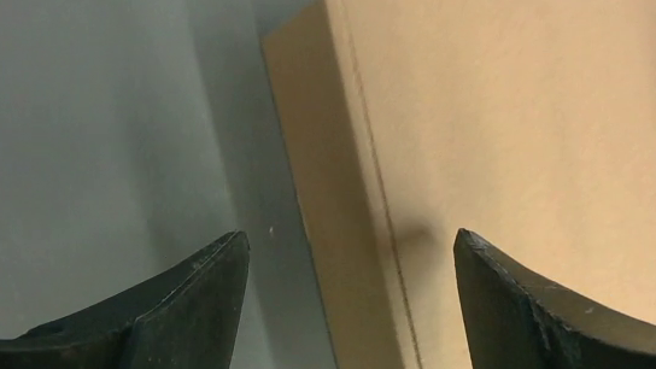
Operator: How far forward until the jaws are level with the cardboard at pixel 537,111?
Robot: The cardboard at pixel 537,111 is 55 millimeters ahead.
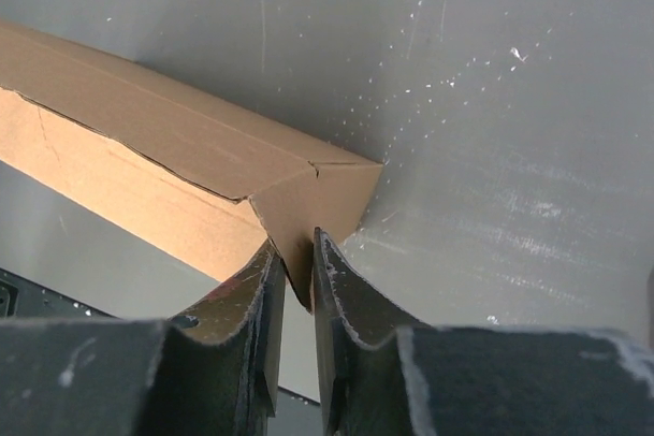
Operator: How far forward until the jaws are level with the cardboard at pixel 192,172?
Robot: The cardboard at pixel 192,172 is 18 millimeters ahead.
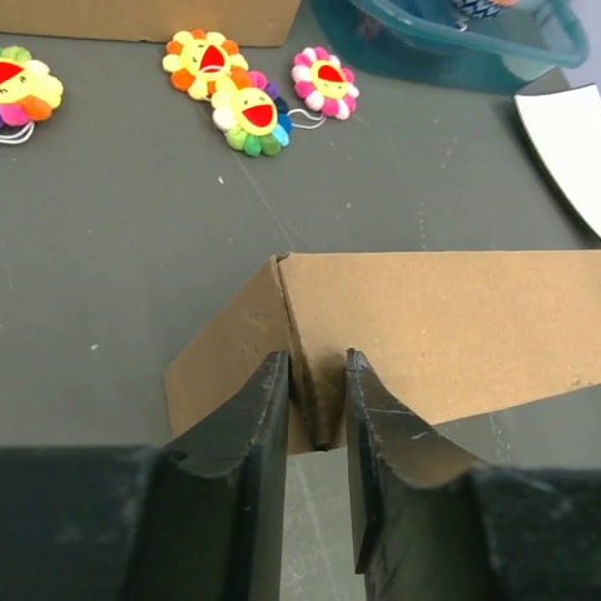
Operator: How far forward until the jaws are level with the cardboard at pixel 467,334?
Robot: The cardboard at pixel 467,334 is 23 millimeters ahead.
